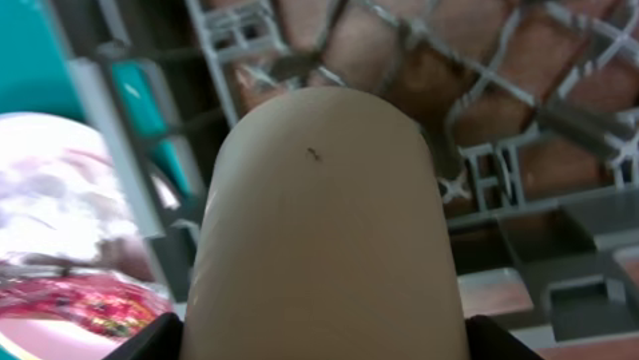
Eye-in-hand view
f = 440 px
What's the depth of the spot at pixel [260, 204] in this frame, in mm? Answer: It's 91 millimetres away.
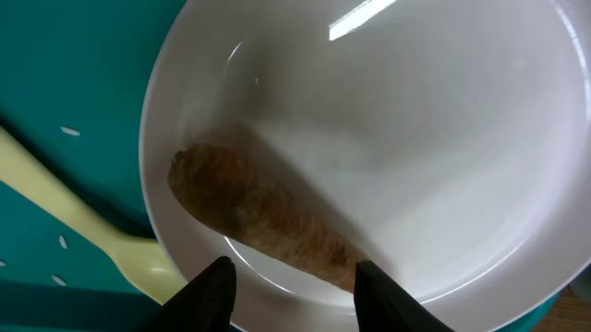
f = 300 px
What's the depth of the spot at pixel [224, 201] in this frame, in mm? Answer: It's 98 millimetres away.
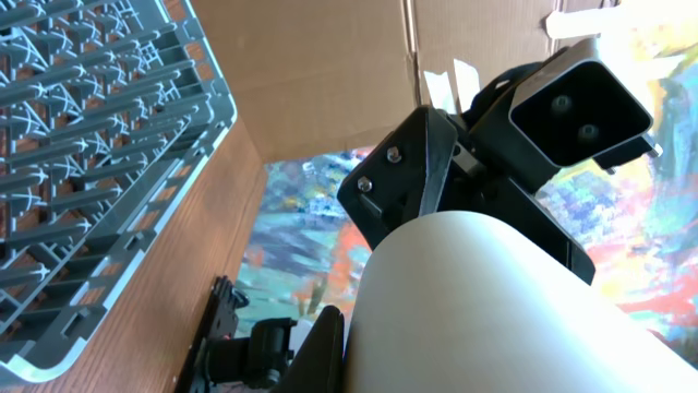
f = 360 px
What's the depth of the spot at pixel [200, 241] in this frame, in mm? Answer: It's 619 millimetres away.
